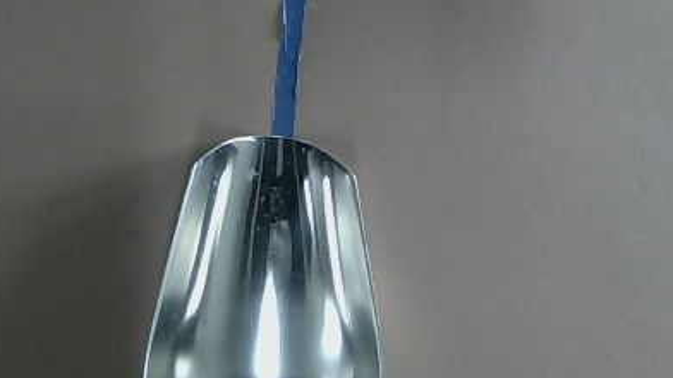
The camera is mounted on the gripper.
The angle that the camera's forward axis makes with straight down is 9 deg.
